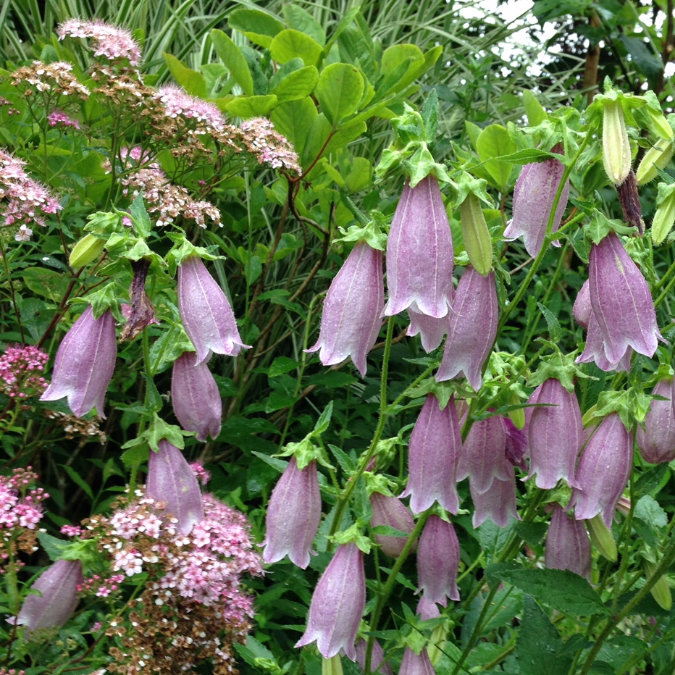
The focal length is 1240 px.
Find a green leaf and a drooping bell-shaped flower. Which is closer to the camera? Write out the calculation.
Green leaf: at (557, 589), depth ≈ 45.3 cm
Drooping bell-shaped flower: at (421, 253), depth ≈ 40.2 cm
Compare the depths: 40.2 < 45.3
Answer: drooping bell-shaped flower
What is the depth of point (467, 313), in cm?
41.2
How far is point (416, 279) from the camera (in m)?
0.402
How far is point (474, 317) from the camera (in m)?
0.412
